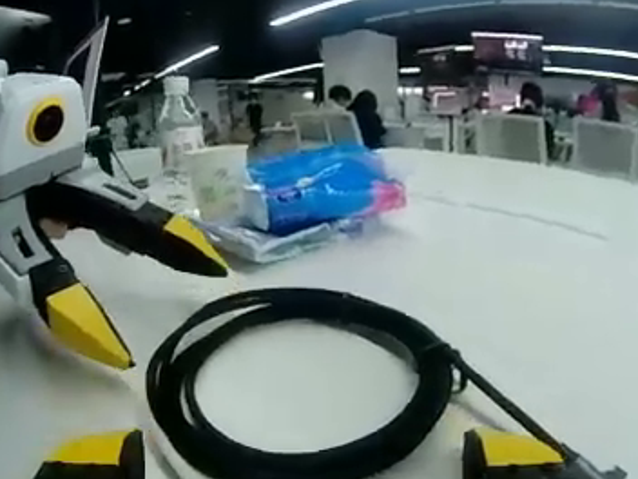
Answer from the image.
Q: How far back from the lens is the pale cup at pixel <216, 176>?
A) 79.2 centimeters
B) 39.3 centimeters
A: B) 39.3 centimeters
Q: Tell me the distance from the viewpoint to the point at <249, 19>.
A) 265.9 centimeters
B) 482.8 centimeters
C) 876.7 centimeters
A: B) 482.8 centimeters
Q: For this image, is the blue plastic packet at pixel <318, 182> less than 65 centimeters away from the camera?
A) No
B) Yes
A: B) Yes
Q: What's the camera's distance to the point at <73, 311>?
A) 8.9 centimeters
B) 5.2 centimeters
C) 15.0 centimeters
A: C) 15.0 centimeters
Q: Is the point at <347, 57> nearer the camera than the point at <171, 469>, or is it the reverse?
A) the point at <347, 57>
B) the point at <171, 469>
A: B) the point at <171, 469>
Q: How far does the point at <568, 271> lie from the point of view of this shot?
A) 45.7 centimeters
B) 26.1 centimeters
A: B) 26.1 centimeters
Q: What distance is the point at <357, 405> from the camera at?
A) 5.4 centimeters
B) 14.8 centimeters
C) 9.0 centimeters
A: B) 14.8 centimeters
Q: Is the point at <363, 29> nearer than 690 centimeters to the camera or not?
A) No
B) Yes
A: B) Yes
